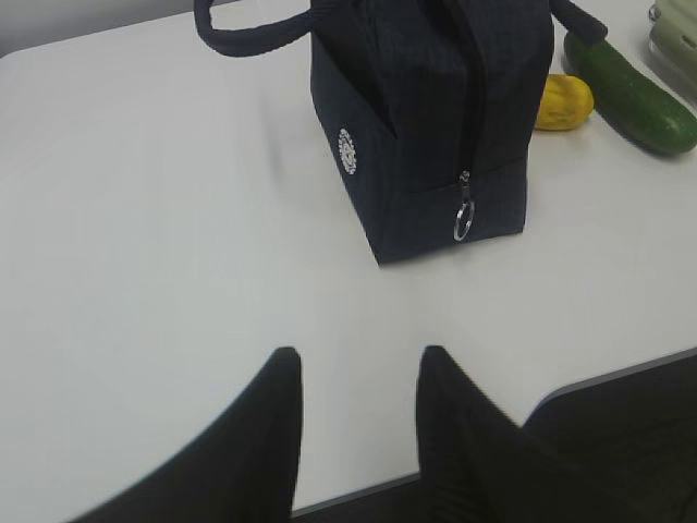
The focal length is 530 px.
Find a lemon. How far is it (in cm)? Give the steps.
Pixel: (564, 104)
Edges: (561, 131), (574, 75)
Apparent size = √((574 − 561)² + (131 − 75)²) = 57 px
Real size ≈ 4.9 cm
Distance = focal length × real size / apparent size = 530 × 4.9 / 57 = 45.6 cm
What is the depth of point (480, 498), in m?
0.068
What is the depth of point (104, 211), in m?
0.480
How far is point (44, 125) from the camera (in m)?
0.565
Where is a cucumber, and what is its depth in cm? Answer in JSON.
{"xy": [632, 93], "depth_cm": 46.1}
